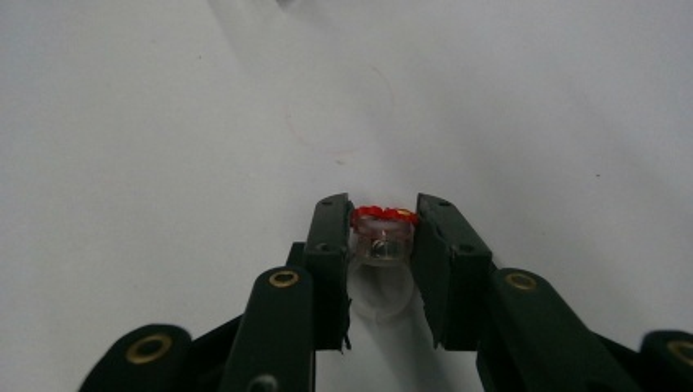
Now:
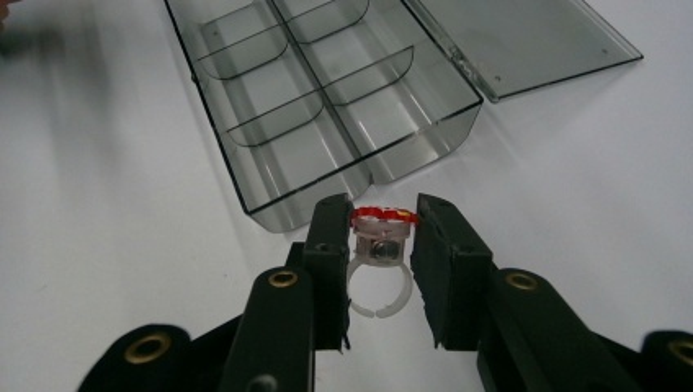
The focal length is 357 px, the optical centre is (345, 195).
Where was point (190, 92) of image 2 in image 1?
out of view
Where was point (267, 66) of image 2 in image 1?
out of view
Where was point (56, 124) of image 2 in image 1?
out of view
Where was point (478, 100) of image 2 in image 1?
out of view
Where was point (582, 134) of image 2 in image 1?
out of view
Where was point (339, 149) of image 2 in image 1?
out of view
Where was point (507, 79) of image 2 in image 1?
out of view
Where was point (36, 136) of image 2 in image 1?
out of view
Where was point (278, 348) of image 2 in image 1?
on the gripper
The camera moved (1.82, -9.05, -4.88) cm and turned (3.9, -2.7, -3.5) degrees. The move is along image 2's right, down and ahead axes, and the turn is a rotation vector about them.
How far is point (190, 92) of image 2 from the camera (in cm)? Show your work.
Same point in image 1: out of view, so can't triangulate
Depth by eye ~ 24.7 cm
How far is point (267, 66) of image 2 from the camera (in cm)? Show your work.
Same point in image 1: out of view, so can't triangulate
Depth by eye ~ 24.6 cm
